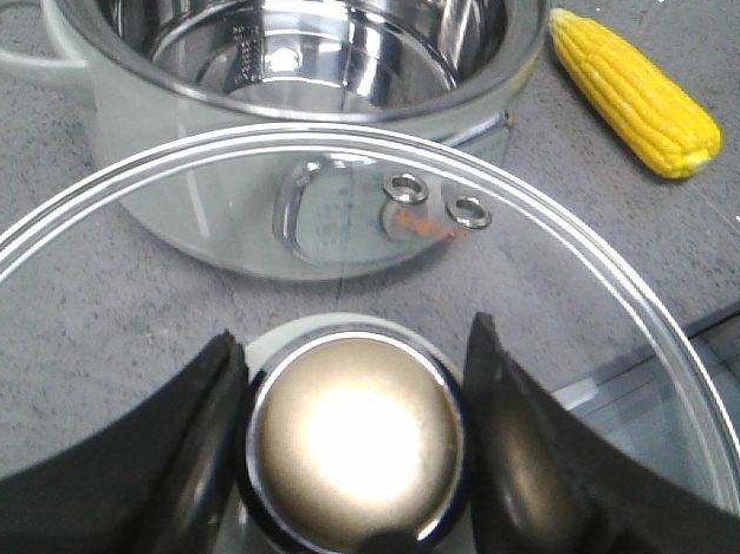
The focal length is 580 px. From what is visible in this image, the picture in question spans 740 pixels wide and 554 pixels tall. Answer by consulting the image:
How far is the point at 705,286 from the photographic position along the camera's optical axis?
1.228 feet

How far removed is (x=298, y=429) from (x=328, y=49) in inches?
13.73

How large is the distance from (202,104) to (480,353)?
0.158 m

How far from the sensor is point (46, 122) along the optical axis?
38.1 centimetres

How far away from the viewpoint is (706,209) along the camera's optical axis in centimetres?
41.4

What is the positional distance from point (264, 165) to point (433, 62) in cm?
18.8

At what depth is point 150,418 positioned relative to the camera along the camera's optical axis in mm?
84

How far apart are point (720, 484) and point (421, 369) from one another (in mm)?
107

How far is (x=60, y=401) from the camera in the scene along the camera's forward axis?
284 millimetres

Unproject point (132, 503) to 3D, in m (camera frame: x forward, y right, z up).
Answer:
(0.066, -0.026, -0.025)

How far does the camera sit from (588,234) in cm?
18.3

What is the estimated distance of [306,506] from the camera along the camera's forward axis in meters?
0.095

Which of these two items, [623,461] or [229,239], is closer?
[623,461]

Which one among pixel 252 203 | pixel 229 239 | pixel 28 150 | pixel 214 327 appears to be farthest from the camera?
pixel 28 150

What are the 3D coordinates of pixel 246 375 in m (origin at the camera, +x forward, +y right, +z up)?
(0.109, -0.023, -0.018)

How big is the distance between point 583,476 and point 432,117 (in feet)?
0.606

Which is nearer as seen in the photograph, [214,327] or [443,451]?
[443,451]

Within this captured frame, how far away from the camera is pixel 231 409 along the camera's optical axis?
10.0 cm

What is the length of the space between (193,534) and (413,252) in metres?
0.250

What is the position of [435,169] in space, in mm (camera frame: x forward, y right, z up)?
(192, 22, 36)

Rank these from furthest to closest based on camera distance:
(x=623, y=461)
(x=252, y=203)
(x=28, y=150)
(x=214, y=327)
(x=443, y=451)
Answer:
(x=28, y=150), (x=214, y=327), (x=252, y=203), (x=443, y=451), (x=623, y=461)

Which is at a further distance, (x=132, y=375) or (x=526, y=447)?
(x=132, y=375)

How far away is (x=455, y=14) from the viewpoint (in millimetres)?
348
